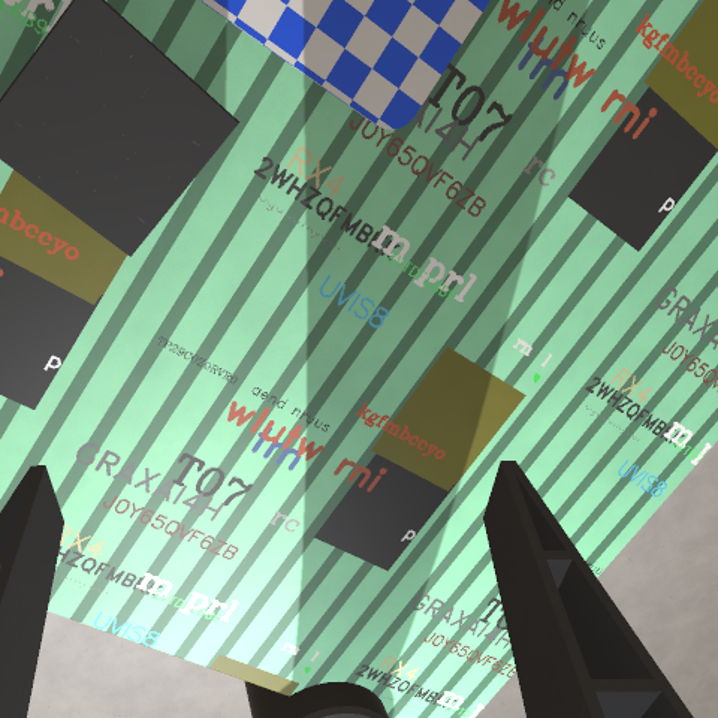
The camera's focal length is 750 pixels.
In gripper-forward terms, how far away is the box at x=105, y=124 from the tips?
That'd be 197 mm.
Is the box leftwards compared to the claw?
Yes.
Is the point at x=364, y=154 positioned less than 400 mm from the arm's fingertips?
Yes.
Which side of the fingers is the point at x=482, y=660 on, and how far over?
Estimate: 147 mm to the right.
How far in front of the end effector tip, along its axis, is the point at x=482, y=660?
Estimated 155 mm.
